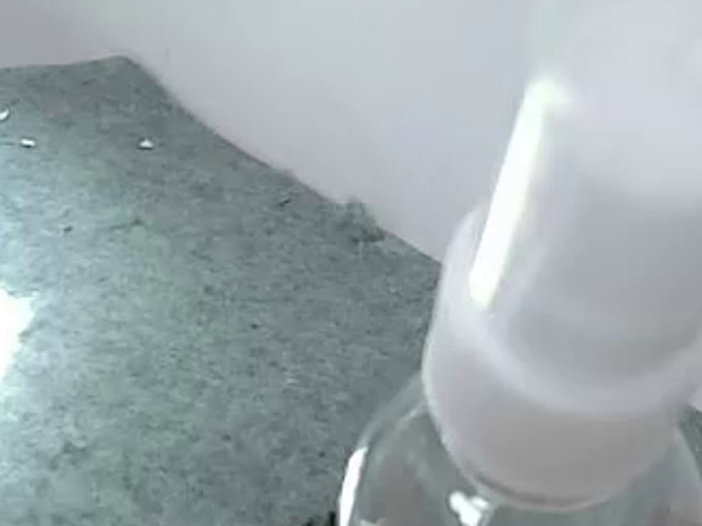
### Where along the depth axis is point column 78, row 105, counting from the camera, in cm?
63.0 cm.

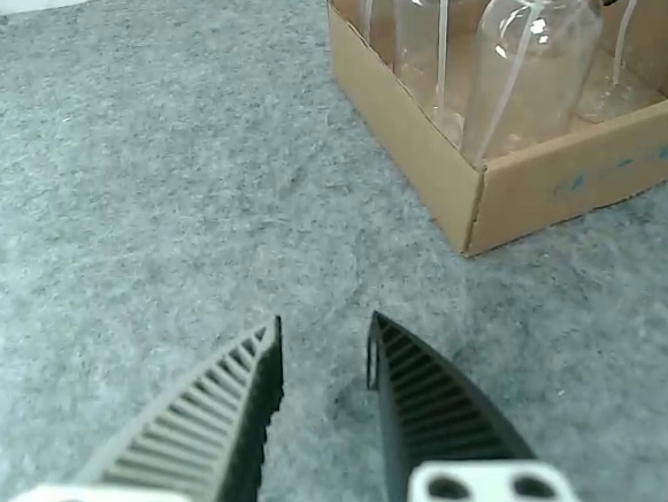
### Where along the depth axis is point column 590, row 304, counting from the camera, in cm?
21.4 cm.

